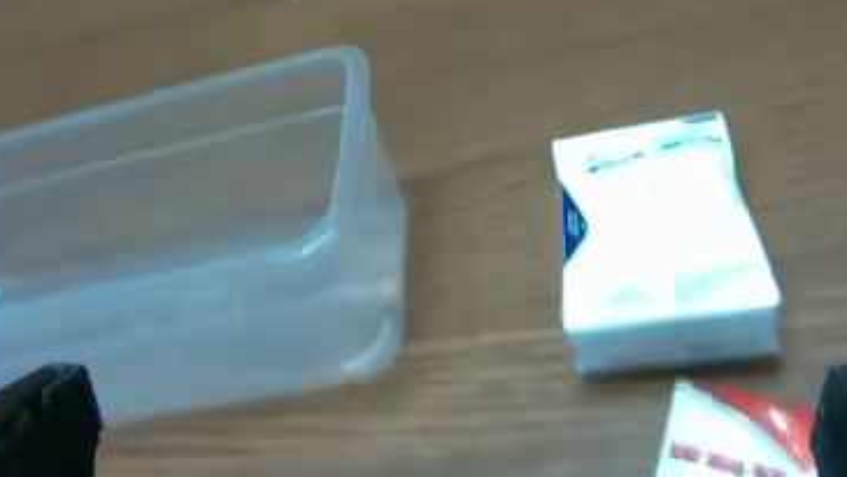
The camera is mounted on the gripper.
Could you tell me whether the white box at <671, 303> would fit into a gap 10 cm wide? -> yes
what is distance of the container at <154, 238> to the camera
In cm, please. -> 45.3
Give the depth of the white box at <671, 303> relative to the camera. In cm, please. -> 28.1
